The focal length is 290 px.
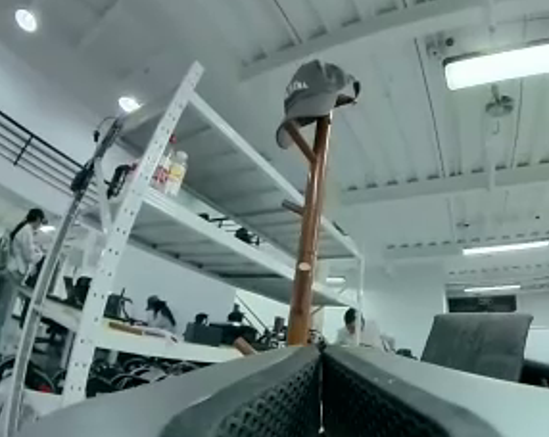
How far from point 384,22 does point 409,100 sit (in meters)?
0.782

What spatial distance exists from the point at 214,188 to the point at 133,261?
5.351 metres

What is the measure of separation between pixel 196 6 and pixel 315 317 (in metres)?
2.541

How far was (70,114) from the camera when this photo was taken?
14.591 feet

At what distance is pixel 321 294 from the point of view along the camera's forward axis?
1.853m

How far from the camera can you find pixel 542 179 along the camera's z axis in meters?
2.177

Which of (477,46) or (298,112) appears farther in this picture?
(477,46)

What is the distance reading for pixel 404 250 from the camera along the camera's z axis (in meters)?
4.539

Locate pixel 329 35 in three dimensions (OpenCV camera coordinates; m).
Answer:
(0.321, -1.172, 1.626)

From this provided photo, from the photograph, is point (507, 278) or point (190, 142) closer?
point (190, 142)

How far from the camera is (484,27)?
1301 mm

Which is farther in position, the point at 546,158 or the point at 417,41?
the point at 546,158

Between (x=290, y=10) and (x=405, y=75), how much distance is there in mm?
930

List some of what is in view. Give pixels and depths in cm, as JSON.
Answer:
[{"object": "cap", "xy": [321, 83], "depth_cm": 55.4}]

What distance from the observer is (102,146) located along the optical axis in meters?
1.253

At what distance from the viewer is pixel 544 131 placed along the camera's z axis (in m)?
1.844

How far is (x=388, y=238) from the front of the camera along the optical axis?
447.2cm

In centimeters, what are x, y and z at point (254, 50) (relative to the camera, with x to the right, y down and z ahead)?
(-17.1, -120.3, 191.0)
